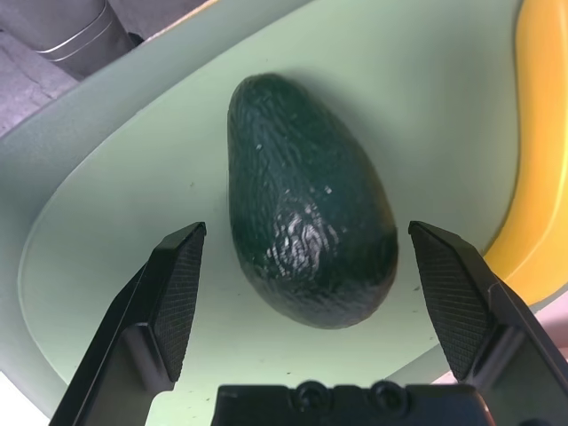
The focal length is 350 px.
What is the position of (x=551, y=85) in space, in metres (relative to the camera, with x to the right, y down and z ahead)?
(0.120, -0.056, 0.152)

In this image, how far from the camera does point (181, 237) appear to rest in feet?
0.351

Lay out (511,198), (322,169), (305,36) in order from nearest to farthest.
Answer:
1. (322,169)
2. (305,36)
3. (511,198)

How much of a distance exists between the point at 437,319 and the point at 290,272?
47 mm

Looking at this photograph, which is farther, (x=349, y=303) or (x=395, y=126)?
(x=395, y=126)

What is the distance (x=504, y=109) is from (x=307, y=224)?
125 mm

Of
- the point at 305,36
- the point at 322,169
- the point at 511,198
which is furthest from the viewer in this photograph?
the point at 511,198

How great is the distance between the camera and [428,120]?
0.160 meters

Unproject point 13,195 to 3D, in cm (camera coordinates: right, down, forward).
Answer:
(-10.5, -0.7, 13.6)

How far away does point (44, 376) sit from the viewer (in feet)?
0.516

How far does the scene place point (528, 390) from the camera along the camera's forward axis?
0.071 metres

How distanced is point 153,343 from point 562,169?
18.1 cm

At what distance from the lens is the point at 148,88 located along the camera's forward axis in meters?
0.136

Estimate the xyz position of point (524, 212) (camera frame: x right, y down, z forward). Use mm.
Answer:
(120, 0, 169)

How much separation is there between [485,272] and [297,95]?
0.262 ft

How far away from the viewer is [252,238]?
0.119m

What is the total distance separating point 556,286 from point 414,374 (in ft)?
0.276

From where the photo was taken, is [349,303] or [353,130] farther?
[353,130]

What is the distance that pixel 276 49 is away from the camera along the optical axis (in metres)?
0.141

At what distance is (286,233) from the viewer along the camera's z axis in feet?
0.368

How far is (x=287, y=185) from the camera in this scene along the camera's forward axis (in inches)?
4.41

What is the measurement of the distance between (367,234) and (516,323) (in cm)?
4.7
